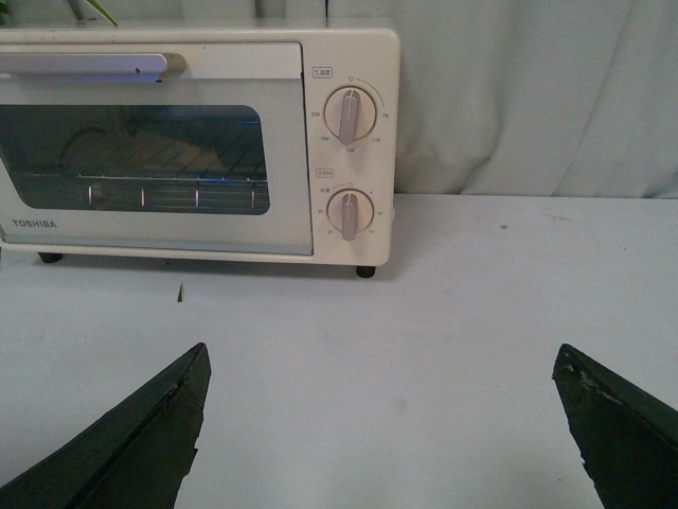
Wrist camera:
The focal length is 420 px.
is there an oven here
Return JSON. -> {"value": true}
what is distance of the spot at (298, 415) to the camera
[centimetres] Return JSON. -> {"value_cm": 26.5}
